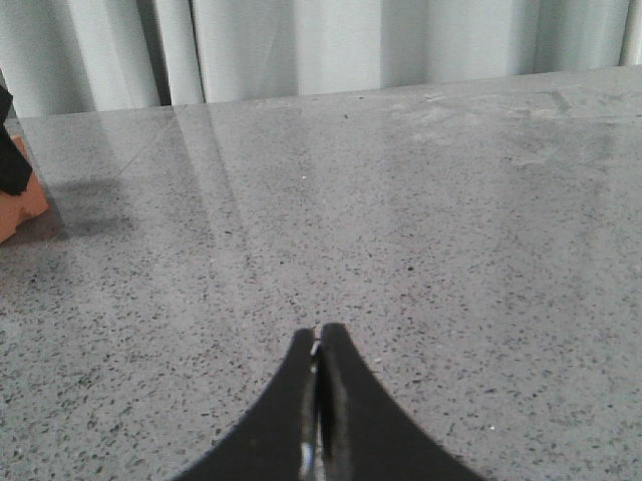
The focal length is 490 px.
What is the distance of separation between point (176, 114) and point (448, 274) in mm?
454

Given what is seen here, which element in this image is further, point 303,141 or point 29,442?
point 303,141

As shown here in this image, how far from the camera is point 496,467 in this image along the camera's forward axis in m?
0.166

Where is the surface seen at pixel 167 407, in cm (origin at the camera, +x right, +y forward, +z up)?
(-6.1, 20.2, -7.3)

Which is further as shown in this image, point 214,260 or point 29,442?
point 214,260

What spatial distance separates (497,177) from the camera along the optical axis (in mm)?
368

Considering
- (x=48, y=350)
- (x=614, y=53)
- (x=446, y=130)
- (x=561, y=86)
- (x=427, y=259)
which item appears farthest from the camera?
(x=614, y=53)

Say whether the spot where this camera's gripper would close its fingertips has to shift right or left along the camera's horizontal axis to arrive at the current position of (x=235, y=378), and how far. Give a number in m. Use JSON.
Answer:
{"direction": "left", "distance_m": 0.038}

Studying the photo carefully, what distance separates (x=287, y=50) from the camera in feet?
2.046

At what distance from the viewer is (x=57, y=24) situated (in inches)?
25.28

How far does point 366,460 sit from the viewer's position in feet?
0.211

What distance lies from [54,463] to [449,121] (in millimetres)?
432

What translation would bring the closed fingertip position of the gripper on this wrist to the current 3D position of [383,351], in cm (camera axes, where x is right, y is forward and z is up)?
(2.6, 10.3, -2.2)

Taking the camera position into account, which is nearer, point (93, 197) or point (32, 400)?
point (32, 400)

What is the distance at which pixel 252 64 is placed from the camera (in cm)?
63.2

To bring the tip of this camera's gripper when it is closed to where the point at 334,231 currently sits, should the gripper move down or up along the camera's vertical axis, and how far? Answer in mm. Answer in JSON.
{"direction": "up", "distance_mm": 30}

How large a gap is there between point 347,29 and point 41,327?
488 mm

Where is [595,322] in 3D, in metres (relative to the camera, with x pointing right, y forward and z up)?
(0.124, 0.223, -0.042)

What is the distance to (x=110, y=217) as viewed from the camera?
36.7cm

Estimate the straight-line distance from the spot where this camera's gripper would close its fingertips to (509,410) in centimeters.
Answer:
10.4

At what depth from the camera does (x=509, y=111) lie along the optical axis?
19.81 inches

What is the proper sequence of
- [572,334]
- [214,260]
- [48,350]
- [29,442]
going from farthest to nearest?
[214,260], [48,350], [572,334], [29,442]

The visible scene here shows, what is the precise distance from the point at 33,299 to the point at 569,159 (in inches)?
14.95

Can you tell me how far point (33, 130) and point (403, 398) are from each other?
57.9cm

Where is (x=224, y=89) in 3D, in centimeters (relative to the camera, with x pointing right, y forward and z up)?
(-12.1, 64.0, 18.0)

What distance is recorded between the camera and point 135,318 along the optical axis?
25.7cm

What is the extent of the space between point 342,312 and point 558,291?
0.350 ft
